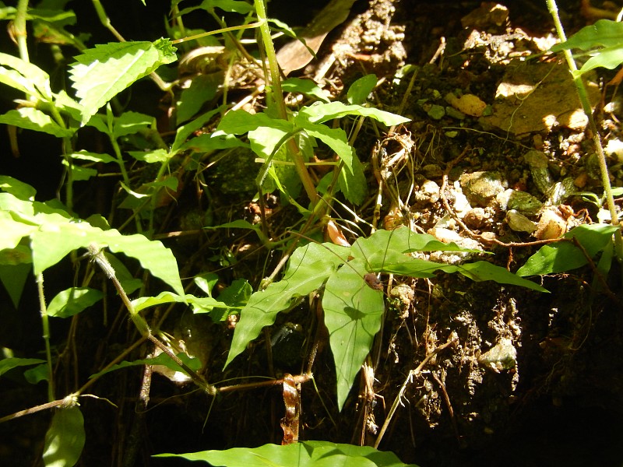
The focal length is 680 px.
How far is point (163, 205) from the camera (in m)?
0.279
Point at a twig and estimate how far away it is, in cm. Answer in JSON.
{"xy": [406, 382], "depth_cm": 21.5}
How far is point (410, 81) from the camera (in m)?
0.275
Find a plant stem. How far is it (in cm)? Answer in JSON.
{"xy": [142, 321], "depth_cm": 20.1}
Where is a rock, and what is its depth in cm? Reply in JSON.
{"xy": [537, 100], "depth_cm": 24.9}
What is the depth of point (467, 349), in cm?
21.7
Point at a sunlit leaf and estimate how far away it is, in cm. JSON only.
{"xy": [350, 322], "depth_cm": 17.6}
